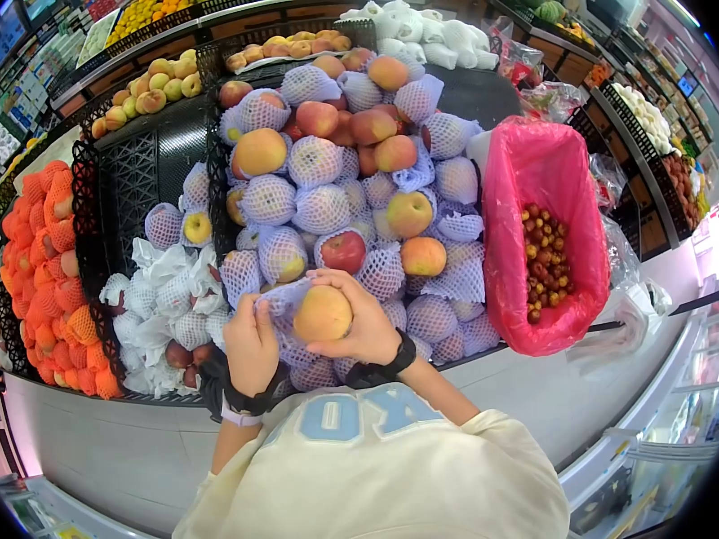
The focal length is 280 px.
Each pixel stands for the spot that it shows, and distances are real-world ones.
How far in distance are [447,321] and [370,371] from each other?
180 millimetres

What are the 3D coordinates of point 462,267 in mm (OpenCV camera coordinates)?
(168, -2, 428)

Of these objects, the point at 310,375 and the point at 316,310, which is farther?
the point at 310,375

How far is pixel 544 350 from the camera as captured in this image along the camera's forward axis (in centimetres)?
44.3

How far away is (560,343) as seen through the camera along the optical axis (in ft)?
1.480

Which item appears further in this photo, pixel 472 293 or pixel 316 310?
pixel 472 293

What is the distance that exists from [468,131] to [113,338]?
33.73 inches

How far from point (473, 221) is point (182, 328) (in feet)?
1.862

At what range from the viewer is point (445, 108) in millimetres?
527

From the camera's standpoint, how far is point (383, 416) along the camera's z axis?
0.255m

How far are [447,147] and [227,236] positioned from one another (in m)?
0.411

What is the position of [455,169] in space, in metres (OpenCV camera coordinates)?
(0.164, -0.167, 0.424)

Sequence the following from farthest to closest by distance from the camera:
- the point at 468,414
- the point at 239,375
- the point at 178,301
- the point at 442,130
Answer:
1. the point at 178,301
2. the point at 442,130
3. the point at 468,414
4. the point at 239,375

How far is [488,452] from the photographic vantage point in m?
0.215

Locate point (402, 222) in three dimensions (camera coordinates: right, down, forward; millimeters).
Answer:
(69, -74, 432)

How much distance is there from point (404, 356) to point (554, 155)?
20.75 inches

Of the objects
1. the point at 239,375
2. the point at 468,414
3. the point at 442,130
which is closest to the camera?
the point at 239,375

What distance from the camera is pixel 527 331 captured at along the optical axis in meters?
0.414

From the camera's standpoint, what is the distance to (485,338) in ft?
1.539

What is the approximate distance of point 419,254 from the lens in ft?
1.429

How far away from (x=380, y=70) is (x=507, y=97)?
411 mm

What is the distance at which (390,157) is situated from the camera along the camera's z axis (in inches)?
16.11

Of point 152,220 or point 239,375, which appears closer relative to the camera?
point 239,375
